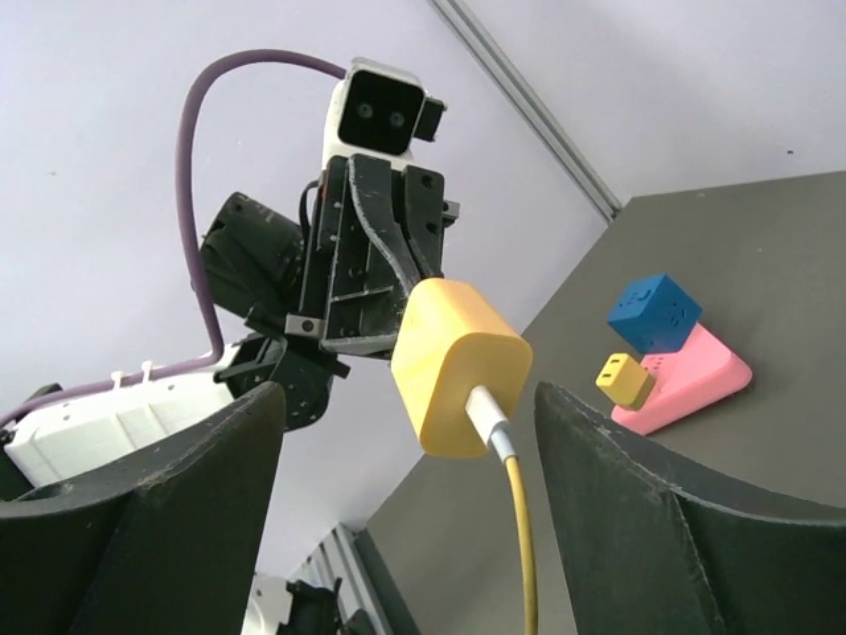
### Which way should the camera pan to bring the pink block at (703, 373) to the middle of the frame: left or right?
Right

### To turn away from the blue block at (653, 316), should the wrist camera pan right or left?
Left

